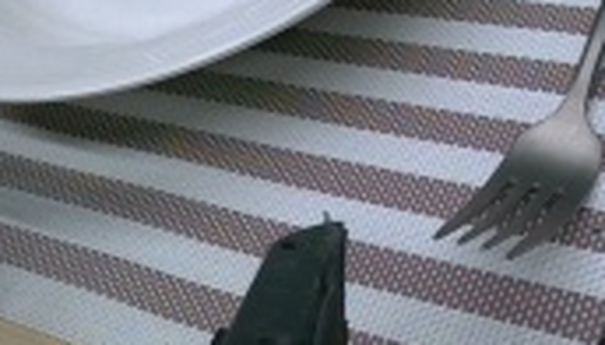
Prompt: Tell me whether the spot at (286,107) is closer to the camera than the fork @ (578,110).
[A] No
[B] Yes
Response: A

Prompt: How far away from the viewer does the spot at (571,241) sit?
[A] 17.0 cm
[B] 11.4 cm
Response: A

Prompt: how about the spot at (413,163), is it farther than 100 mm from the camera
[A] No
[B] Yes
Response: B

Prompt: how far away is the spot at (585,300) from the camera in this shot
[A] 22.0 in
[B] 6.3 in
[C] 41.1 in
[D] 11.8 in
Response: B

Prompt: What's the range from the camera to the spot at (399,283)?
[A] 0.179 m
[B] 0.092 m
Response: A

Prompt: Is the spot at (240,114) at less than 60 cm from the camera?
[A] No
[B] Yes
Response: B

